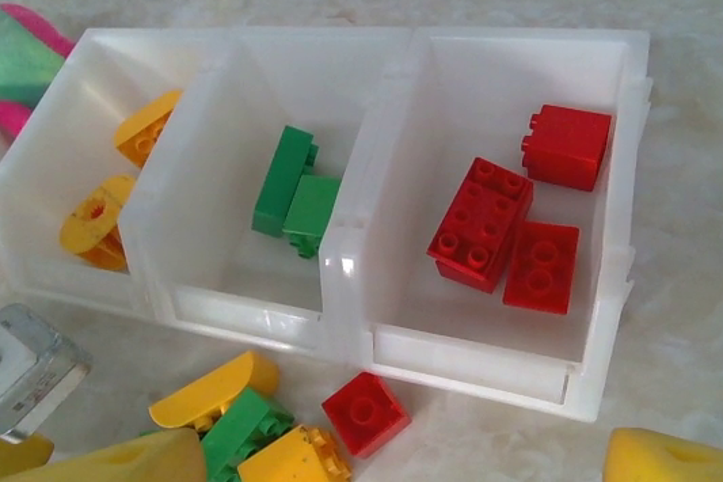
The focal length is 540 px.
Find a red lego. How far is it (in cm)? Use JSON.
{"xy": [364, 410], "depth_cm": 26.6}
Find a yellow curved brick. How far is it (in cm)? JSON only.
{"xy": [194, 405], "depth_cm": 27.8}
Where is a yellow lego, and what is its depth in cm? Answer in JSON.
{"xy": [297, 473], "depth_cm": 25.0}
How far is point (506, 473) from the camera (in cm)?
25.9
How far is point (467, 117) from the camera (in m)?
0.33
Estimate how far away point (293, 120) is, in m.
0.38
